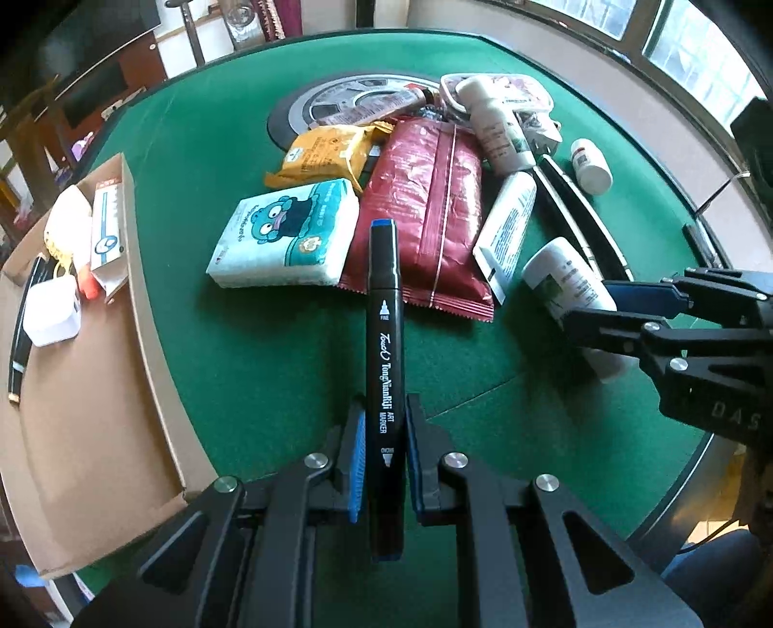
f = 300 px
Give the depth of the yellow packet seen at <323, 153> relative to the camera. Give it in inches. -> ~6.2 in.
Looking at the black marker seen at <385, 408>, how wide is it in inches? -> ~0.6 in.
Which of the red snack bag seen at <425, 181> and the black marker seen at <385, 408> is at the greater distance from the camera? -> The red snack bag.
